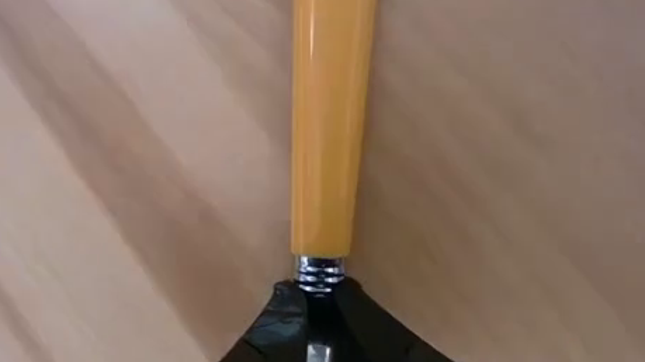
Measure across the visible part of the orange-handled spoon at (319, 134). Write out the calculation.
Actual size: about 1.6 cm
Endpoints: (291, 134), (362, 134)
Apparent size = 362 - 291 = 71 px
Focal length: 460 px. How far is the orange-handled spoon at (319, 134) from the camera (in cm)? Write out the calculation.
Depth = focal length * actual size / apparent size = 460 * 1.6 / 71 = 10.4 cm
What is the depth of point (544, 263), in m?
0.102
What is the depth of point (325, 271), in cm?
10.7
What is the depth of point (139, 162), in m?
0.120
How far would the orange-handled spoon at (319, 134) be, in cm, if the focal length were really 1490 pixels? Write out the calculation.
Depth = focal length * actual size / apparent size = 1490 * 1.6 / 71 = 33.6 cm
